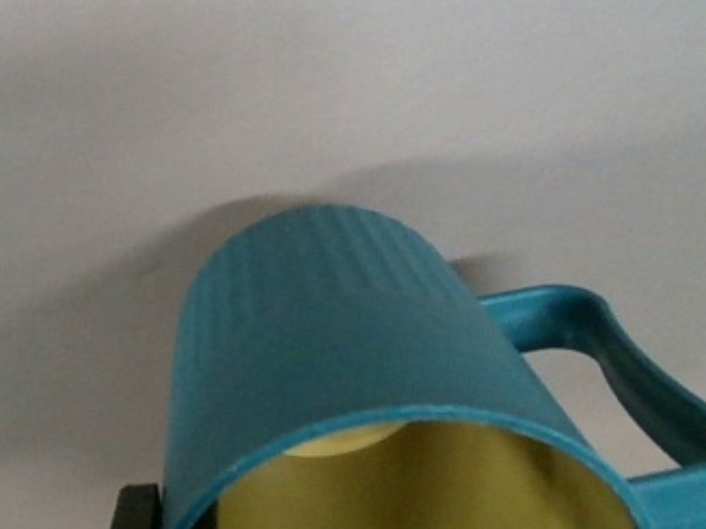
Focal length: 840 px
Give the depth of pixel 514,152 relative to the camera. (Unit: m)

about 0.243 m

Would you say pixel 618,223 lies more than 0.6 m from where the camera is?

no

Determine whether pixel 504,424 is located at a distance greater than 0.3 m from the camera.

no

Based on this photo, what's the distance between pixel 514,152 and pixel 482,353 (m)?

about 0.109 m

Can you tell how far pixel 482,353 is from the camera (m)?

about 0.146 m

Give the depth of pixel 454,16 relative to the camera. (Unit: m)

about 0.227 m

